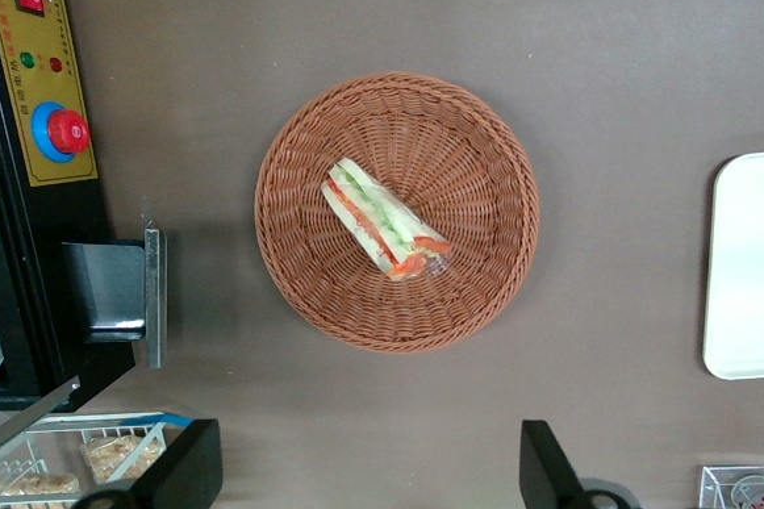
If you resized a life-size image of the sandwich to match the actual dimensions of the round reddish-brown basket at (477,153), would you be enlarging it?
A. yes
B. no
A.

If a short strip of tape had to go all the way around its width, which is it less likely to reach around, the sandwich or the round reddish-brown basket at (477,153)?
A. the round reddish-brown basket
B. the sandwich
A.

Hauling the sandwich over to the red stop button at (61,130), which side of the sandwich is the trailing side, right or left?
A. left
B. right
B.

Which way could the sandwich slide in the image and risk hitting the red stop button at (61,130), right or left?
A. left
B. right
A.

